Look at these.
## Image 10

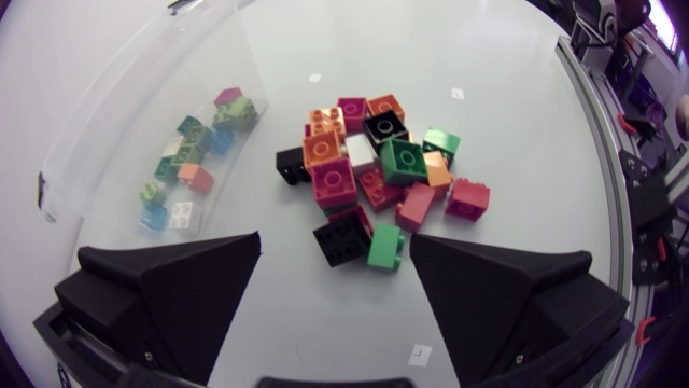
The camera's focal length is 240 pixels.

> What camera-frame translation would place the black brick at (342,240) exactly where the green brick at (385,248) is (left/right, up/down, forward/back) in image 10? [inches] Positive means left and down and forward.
-1.2, 0.2, -0.1
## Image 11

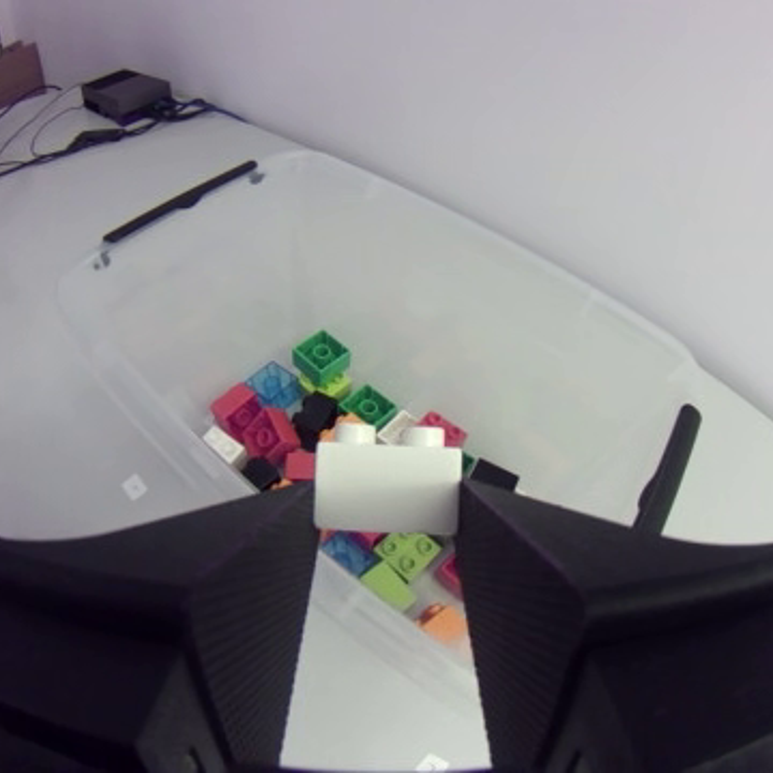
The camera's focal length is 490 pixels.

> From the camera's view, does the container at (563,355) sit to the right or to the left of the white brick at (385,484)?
right
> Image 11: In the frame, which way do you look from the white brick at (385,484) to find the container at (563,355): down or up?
up
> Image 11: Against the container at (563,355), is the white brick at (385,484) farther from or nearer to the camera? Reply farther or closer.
closer
